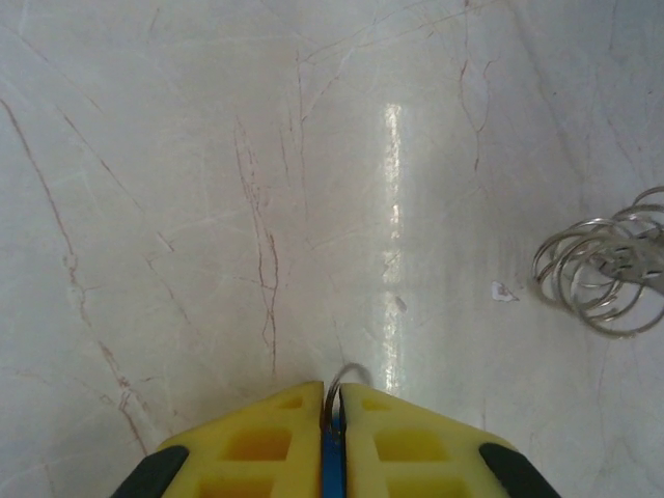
**Question:** Now find how far the point at x=487, y=337 is from the keys seen at x=607, y=272. In m, please. Tell me briefly.
**Answer:** roughly 0.055 m

**Question:** Which lies at a shorter distance from the camera: the point at x=128, y=459 or the point at x=487, y=337? Tell me briefly.
**Answer:** It's the point at x=128, y=459.

**Question:** Depth estimate for the keys seen at x=607, y=272, please. In m, please. Tell me briefly.
**Answer:** 0.137 m or so.

